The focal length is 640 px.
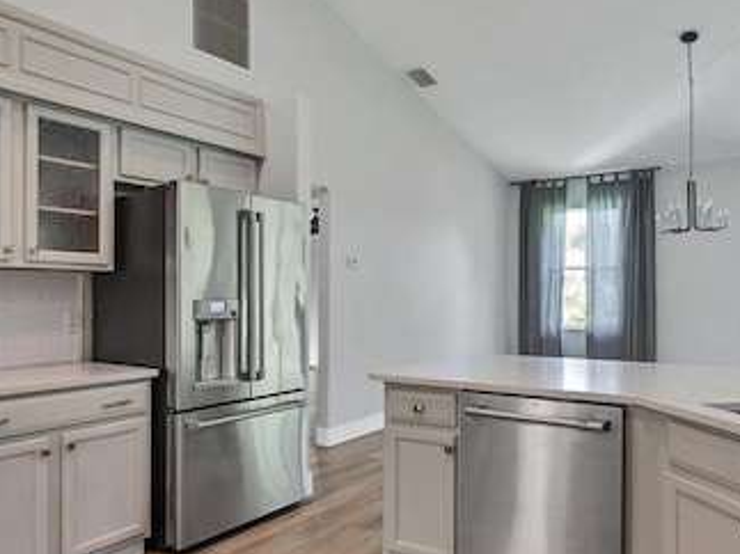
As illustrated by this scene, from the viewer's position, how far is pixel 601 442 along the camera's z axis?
7.00ft

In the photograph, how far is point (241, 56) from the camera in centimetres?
427

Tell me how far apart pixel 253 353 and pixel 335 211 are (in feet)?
6.38

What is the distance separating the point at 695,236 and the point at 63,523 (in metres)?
6.67

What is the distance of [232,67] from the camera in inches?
165

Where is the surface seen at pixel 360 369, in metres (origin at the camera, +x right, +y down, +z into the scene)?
(-0.07, 0.78, 5.31)

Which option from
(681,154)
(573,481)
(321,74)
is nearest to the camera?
(573,481)

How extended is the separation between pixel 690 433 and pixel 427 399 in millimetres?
1009

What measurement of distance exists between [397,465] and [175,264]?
1.37 metres

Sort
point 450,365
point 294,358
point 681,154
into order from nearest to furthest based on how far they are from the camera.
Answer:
point 450,365 < point 294,358 < point 681,154

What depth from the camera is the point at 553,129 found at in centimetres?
632

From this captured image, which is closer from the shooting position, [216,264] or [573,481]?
[573,481]

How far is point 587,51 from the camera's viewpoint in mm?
4832

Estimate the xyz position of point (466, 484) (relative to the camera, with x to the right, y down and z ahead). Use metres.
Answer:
(0.38, 0.81, 2.44)

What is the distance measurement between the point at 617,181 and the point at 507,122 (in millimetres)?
1886

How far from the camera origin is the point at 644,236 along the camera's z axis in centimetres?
717

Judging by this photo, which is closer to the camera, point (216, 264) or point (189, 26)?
point (216, 264)

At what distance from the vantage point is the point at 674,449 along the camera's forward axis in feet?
6.38

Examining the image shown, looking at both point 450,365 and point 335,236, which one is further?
point 335,236

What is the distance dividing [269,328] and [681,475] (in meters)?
2.16

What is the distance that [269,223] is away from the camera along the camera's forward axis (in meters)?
3.47

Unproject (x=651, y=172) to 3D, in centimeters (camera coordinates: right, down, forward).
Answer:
(320, -117, 717)

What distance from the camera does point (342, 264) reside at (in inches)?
200
